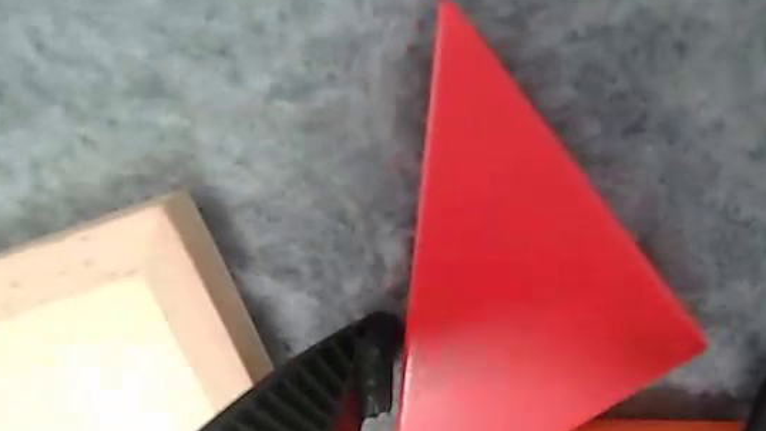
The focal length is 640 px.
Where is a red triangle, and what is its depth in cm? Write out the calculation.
Pixel: (540, 322)
Edges: (412, 266), (669, 292)
Span in pixels = sqrt((669 - 412)**2 + (292 - 266)**2) = 258 px
True span ~ 4.0 cm
Distance from the camera = focal length * true span / span in pixels = 640 * 4.0 / 258 = 9.9 cm
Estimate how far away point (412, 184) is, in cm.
10.3
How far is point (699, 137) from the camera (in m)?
0.095
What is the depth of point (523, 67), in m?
0.095
